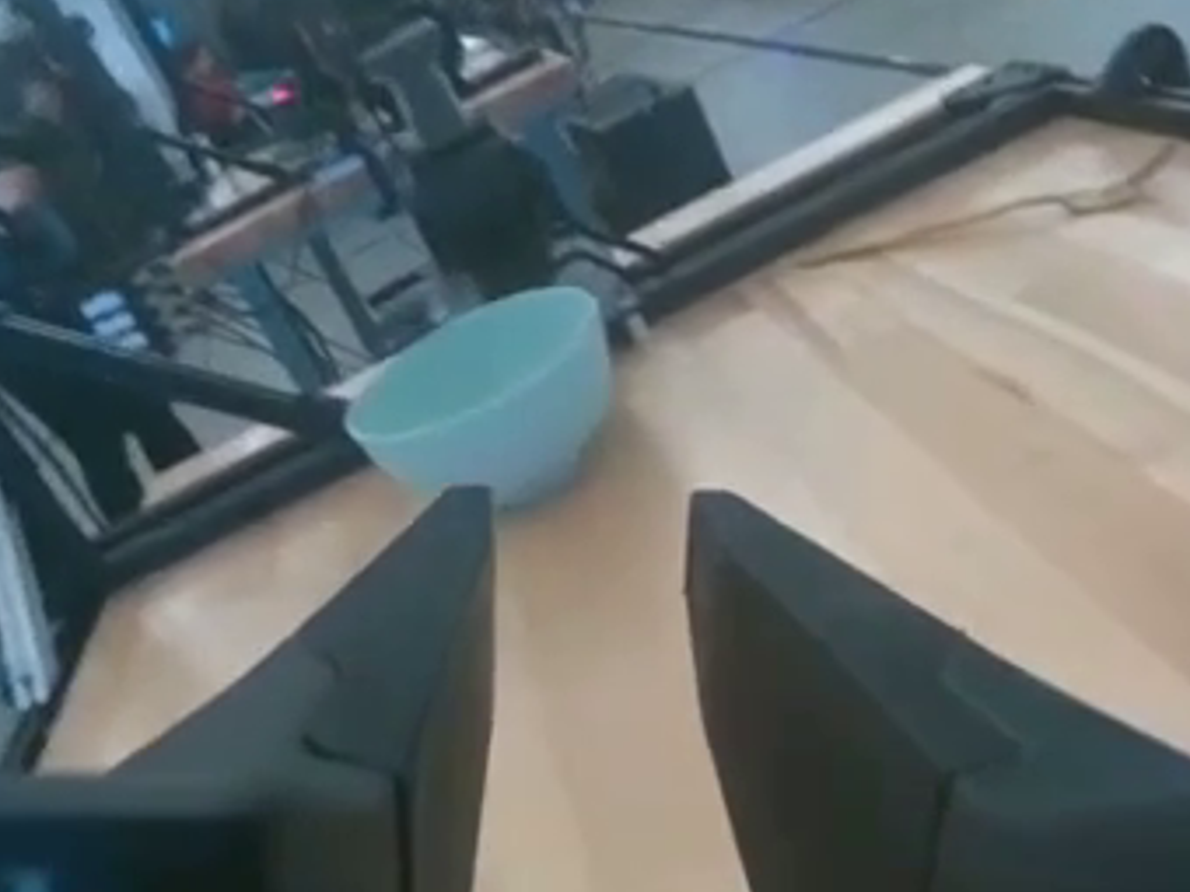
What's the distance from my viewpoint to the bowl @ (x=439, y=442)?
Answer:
22.2 in from the camera.
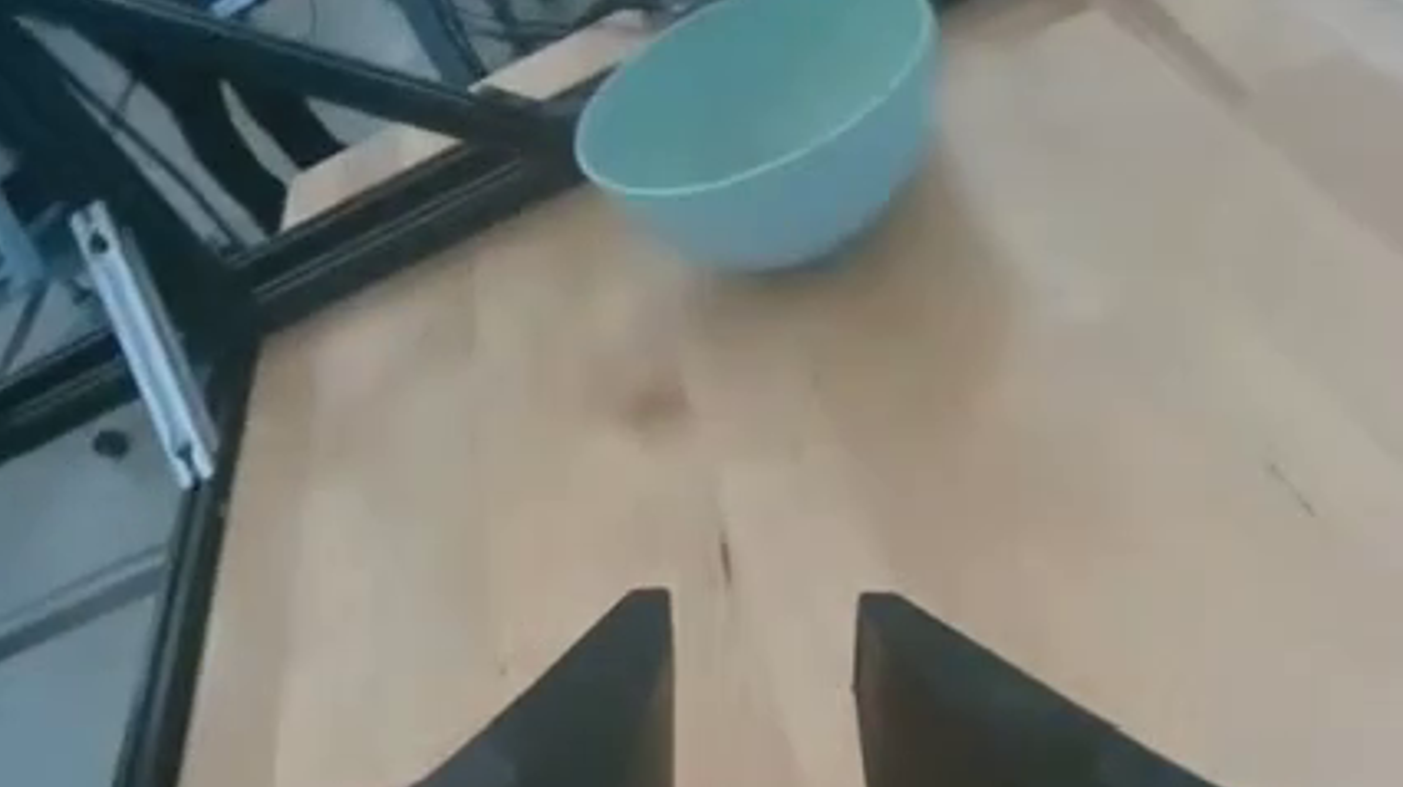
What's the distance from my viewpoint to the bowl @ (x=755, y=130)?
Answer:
19.5 in from the camera.
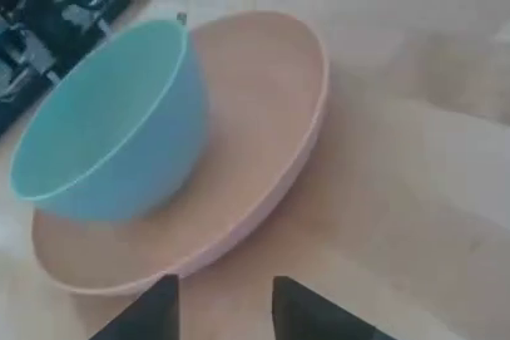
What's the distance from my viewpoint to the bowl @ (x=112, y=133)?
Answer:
12.7 in from the camera.
